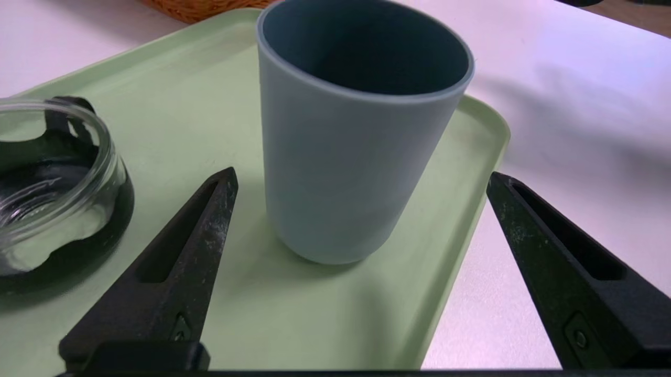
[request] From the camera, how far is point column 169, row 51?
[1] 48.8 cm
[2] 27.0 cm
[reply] [2] 27.0 cm
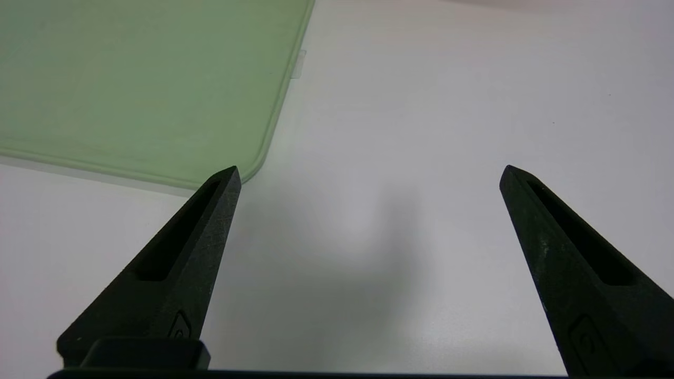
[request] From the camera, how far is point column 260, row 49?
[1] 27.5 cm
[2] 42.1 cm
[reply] [1] 27.5 cm
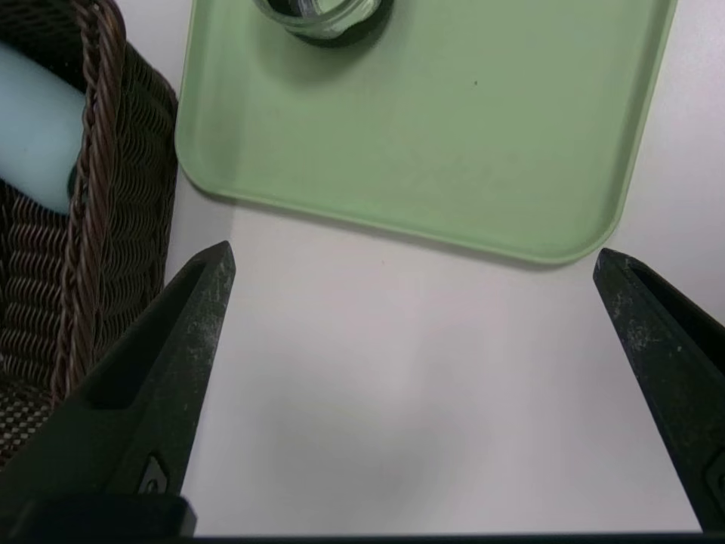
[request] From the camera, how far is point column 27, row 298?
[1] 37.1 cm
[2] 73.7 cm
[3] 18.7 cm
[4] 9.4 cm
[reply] [1] 37.1 cm
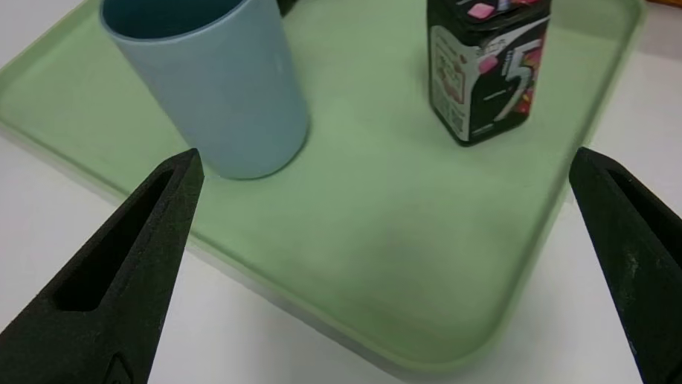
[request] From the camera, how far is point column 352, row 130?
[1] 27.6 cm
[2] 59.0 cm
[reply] [1] 27.6 cm
